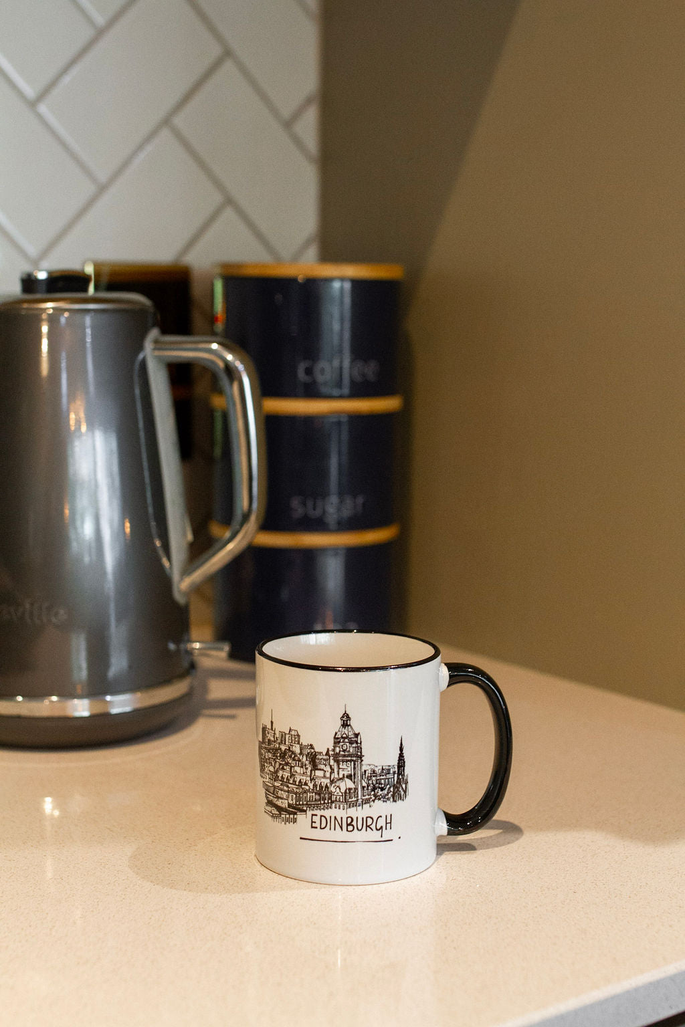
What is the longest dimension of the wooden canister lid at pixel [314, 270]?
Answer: about 11.5 centimetres
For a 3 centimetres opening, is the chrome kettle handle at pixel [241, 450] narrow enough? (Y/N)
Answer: N
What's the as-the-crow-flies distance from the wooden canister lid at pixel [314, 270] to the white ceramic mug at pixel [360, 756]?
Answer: about 39.1 centimetres
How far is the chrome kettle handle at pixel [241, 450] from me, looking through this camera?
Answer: about 89.8 centimetres
